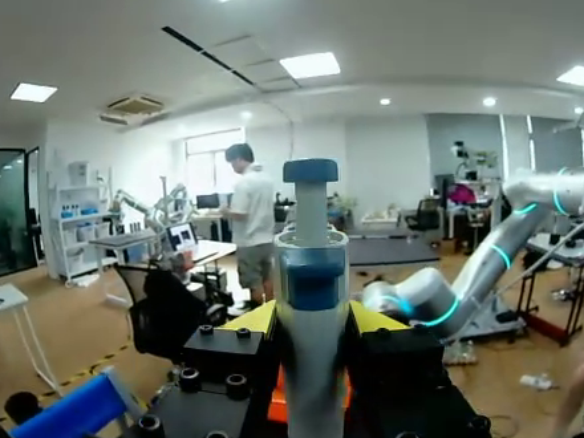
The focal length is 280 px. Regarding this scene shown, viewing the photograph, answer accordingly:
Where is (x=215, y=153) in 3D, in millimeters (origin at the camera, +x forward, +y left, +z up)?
(5873, 1674, 1405)

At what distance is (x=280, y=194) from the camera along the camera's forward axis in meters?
5.513

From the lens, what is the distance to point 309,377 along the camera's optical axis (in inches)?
3.19

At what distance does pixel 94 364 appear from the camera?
161.8cm

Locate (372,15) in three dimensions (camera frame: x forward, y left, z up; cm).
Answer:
(179.6, -63.6, 166.1)

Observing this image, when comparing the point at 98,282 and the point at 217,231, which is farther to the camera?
the point at 217,231

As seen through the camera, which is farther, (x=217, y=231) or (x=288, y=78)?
(x=217, y=231)

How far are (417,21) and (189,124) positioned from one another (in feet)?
14.021

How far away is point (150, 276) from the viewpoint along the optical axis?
1.256 meters

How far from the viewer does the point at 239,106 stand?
4070 millimetres

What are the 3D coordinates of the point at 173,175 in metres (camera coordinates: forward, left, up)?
(6.129, 2.785, 0.963)

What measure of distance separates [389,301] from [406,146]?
491.9 cm

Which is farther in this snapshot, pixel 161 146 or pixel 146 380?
pixel 161 146

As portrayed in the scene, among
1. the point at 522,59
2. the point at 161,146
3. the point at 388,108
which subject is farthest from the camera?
the point at 161,146

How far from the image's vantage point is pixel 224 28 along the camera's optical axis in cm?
194.7

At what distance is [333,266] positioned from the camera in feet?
0.252

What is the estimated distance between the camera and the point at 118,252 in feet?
9.120

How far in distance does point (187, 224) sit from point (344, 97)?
2868 millimetres

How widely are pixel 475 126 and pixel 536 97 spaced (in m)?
1.593

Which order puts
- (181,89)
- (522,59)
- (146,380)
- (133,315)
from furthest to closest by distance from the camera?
(181,89) > (522,59) > (146,380) > (133,315)

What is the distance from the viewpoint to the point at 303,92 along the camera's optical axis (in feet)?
11.834

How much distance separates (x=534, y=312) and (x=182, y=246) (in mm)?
3306

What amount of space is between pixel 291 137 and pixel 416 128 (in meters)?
2.435
